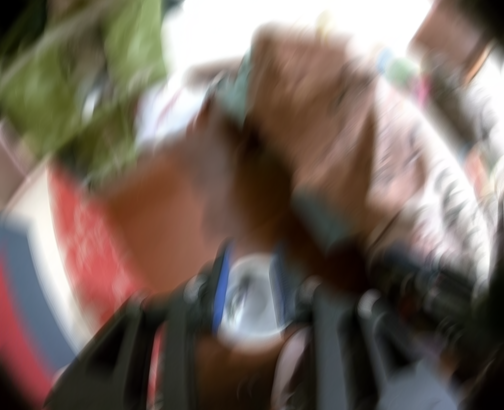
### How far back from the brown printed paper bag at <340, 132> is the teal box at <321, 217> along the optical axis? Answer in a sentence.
Depth difference is 34.5 cm.

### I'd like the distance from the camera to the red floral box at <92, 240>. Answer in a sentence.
I'd estimate 31.6 cm.

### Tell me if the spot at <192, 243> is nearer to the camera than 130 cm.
Yes.

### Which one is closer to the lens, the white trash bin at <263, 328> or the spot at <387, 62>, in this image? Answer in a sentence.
Pretty sure it's the white trash bin at <263, 328>.

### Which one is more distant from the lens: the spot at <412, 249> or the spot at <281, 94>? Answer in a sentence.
The spot at <281, 94> is further.

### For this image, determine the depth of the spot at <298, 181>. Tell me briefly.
Approximately 33.6 cm.

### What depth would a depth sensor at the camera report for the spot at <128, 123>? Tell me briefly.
48.5 cm, roughly.

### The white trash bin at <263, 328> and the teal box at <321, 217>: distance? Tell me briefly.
Looks like 39.0 cm.

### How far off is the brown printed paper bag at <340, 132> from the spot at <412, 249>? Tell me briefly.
Around 24.4 cm, point to point.

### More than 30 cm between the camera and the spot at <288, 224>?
Yes.

